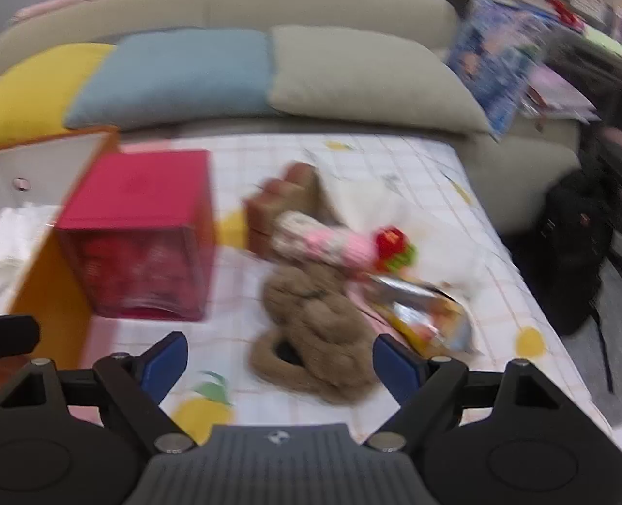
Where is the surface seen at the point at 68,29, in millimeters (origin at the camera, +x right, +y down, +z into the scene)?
(-899, -855, 945)

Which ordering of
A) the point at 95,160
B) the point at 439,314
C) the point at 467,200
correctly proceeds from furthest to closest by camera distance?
the point at 467,200, the point at 95,160, the point at 439,314

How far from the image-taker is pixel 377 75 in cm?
61.6

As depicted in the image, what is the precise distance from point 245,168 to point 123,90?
0.314 meters

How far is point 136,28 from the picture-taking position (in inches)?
39.40

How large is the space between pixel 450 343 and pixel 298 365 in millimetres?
125

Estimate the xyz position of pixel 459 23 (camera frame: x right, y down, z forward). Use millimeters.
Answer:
(603, -895, 1134)

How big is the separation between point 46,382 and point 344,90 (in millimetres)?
633

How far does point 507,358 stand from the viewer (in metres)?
0.314

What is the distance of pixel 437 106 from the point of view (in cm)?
62.4

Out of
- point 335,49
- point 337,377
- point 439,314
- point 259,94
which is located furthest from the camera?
point 335,49

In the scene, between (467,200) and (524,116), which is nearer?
(467,200)

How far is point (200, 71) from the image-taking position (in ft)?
1.959

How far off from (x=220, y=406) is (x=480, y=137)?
75.8cm

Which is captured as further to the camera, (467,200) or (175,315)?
(467,200)

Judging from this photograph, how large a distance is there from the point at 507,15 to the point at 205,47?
71.8cm

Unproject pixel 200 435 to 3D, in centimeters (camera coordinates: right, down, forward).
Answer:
(-8.3, 14.2, 24.5)

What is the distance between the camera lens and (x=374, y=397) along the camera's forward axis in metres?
0.283

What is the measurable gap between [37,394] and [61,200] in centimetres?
47.3

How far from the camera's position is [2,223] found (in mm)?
346

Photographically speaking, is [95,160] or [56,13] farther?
[56,13]

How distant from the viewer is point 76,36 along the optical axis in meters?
0.960

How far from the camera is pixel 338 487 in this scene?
45 mm
